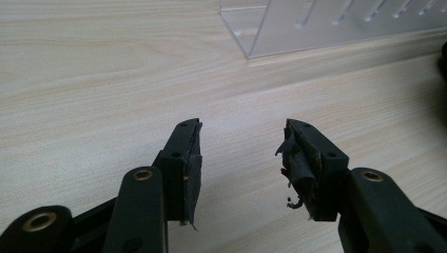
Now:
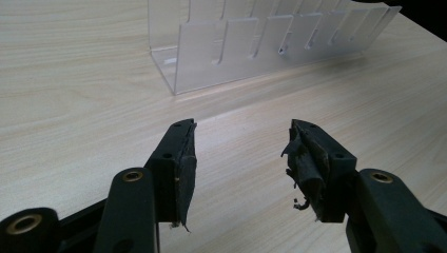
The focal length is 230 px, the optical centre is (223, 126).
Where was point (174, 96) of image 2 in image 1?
[247, 60]
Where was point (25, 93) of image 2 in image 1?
[102, 43]
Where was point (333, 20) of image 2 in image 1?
out of view
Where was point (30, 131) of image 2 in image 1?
[108, 81]
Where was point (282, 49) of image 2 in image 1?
[369, 16]
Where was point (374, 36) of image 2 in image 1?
out of view
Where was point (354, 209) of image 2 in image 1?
on the gripper
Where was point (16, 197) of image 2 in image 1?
[101, 144]
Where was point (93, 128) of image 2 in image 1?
[168, 84]
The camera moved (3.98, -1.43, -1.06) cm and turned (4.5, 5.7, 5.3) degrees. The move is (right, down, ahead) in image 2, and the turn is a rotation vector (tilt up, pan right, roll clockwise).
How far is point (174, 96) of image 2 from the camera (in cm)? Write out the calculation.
Match in image 1: (247, 60)
Lens distortion: small
Corrected for the turn = (247, 60) rotated by (-4.5, -5.7, -5.3) degrees = (219, 79)
Disparity in x = 219 - 174 = 45 px
Pixels from centre = 219 - 223 = -4 px
Depth = (focal length · move right - pixels from centre · move ahead) / disparity = (230 · 3.98 - (-4) · (-1.06)) / 45 = (915.4 - 4.24) / 45 = 911.16 / 45 = 20.2 cm
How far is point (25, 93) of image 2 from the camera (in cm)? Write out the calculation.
Match in image 1: (102, 43)
Lens distortion: small
Corrected for the turn = (102, 43) rotated by (-4.5, -5.7, -5.3) degrees = (68, 71)
Disparity in x = 68 - 25 = 43 px
Pixels from centre = 68 - 223 = -155 px
Depth = (focal length · move right - pixels from centre · move ahead) / disparity = (230 · 3.98 - (-155) · (-1.06)) / 43 = (915.4 - 164.3) / 43 = 751.1 / 43 = 17.5 cm
